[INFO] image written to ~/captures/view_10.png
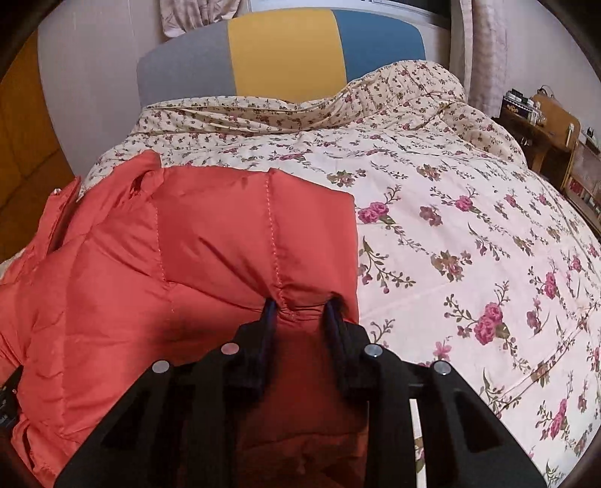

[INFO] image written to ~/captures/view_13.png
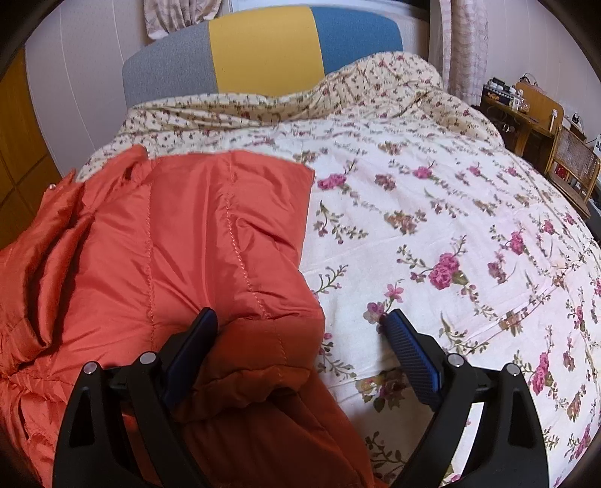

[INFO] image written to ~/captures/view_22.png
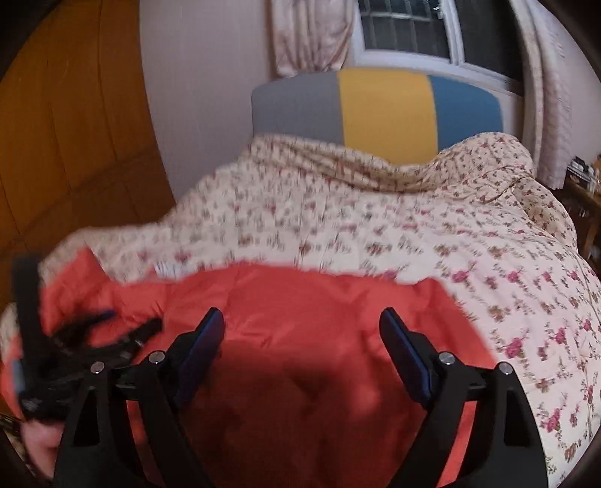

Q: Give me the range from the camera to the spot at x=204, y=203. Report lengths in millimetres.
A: I'd say 570 millimeters.
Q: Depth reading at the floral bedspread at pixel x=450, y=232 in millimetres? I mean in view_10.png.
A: I'd say 150 millimeters.
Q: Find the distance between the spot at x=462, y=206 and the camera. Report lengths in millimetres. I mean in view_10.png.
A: Around 169 millimeters.
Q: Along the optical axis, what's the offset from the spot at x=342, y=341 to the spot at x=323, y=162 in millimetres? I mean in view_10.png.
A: 141 millimeters more distance.
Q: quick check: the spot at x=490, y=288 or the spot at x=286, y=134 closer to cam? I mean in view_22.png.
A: The spot at x=490, y=288 is the nearer one.
